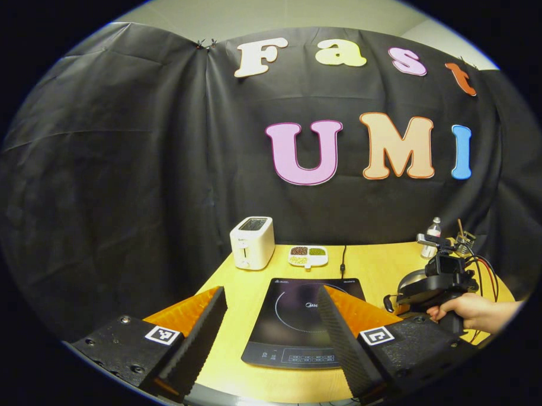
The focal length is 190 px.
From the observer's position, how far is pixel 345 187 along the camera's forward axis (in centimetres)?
73.2

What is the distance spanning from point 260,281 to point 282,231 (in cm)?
31.9

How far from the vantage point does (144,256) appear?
521 millimetres

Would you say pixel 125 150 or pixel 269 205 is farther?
pixel 269 205

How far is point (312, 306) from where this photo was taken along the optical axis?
0.391 metres

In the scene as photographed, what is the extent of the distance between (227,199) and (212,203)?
0.292 ft

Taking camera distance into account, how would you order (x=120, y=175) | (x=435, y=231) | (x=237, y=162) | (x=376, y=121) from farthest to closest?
(x=237, y=162) → (x=376, y=121) → (x=435, y=231) → (x=120, y=175)

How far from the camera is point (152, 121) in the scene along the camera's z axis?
534 mm

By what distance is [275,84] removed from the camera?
69.6 cm

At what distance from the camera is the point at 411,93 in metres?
0.532

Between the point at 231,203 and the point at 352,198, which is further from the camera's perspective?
the point at 231,203

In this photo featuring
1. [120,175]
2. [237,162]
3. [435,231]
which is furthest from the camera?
[237,162]

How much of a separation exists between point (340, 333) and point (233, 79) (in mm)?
1045

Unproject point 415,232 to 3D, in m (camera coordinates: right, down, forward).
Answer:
(0.681, 0.154, 0.694)

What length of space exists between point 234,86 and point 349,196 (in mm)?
792

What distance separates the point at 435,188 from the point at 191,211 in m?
1.132

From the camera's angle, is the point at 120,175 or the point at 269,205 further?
the point at 269,205

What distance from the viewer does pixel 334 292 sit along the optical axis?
13.0cm

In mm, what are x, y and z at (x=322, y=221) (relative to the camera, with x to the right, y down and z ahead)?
(222, 91, 790)

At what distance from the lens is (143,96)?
1.511 feet

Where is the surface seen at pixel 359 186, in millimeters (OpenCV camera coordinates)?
(362, -80, 716)

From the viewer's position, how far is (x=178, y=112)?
2.163 ft

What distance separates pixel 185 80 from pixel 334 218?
3.289ft
